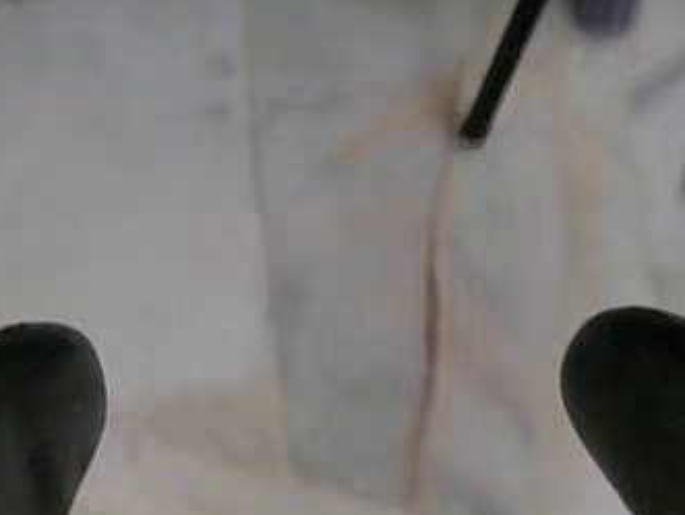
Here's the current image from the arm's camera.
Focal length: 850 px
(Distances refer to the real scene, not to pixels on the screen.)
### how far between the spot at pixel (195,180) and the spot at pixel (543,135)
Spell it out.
thirty centimetres

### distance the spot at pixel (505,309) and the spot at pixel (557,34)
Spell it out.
twenty-five centimetres

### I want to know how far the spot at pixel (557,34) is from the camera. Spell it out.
seventy-five centimetres

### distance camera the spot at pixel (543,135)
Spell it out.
seventy-three centimetres

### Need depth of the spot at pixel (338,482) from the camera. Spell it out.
sixty-five centimetres

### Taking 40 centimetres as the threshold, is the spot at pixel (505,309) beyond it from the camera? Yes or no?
yes

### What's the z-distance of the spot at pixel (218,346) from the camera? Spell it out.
sixty-seven centimetres

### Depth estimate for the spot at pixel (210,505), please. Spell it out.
sixty-four centimetres

